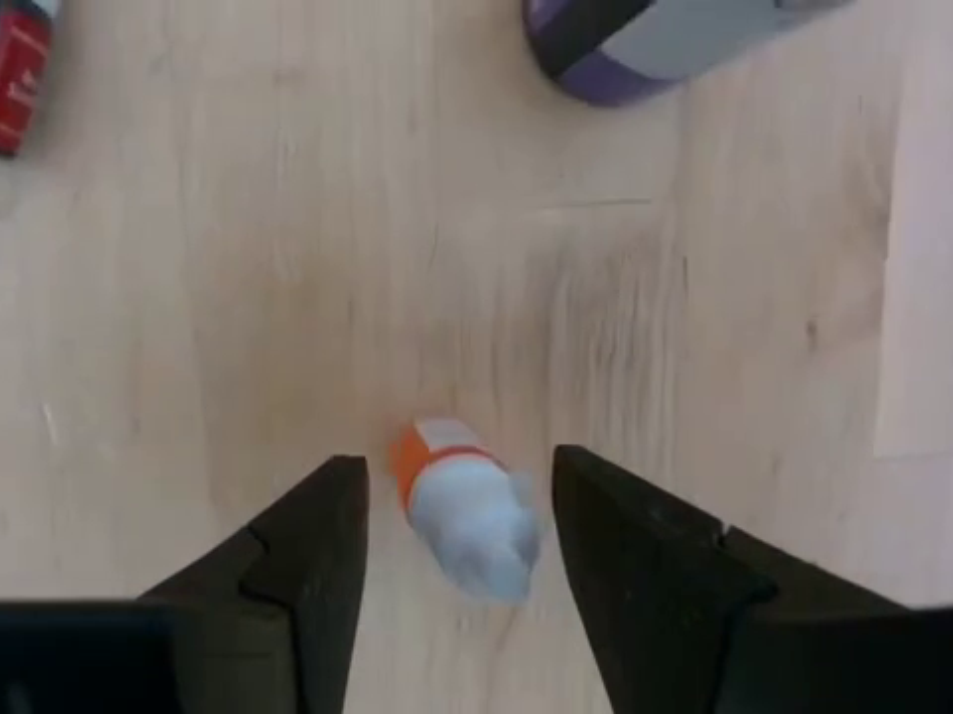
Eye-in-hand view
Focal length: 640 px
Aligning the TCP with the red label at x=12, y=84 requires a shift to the left.
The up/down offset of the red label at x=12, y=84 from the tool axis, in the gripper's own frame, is 61 mm up.
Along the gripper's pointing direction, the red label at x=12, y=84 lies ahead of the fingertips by 6 mm.
